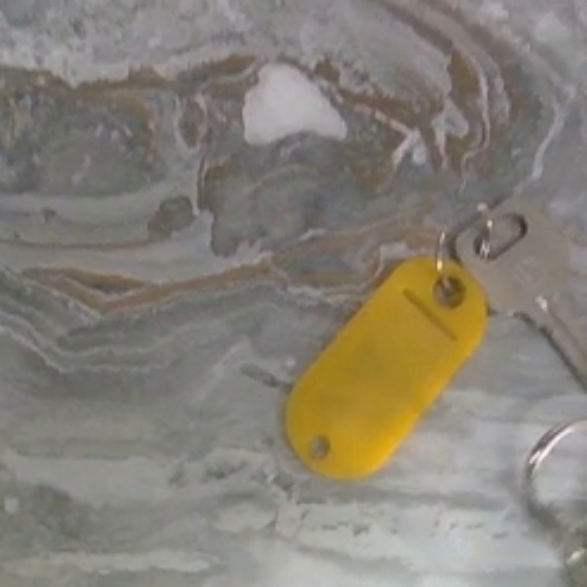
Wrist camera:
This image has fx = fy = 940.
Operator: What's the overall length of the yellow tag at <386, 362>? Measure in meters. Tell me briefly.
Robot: About 0.050 m.
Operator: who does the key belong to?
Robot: i can't tell who owns it from the photo.
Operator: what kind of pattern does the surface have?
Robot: swirly, marble-like veins
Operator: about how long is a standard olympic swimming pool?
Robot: an olympic pool is 50 meters long.
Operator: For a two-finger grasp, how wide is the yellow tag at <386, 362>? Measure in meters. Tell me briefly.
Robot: Approximately 0.022 m.
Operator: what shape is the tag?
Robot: it's a long rounded shape, like a stretched oval with straight sides.
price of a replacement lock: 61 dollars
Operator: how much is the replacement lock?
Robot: 61 dollars
